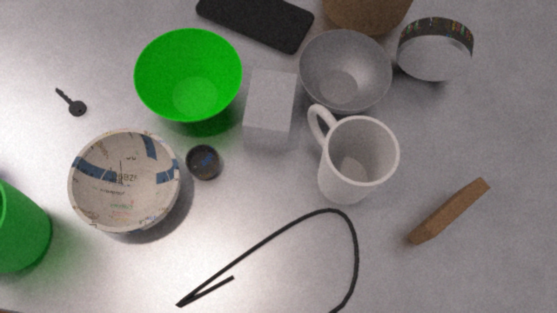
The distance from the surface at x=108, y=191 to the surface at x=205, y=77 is 17.8 cm.
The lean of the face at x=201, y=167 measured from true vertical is 90 degrees.
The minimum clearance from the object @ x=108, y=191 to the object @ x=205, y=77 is 2.1 cm.
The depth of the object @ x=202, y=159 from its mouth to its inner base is 1.6 cm.
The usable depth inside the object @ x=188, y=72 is 5.3 cm.
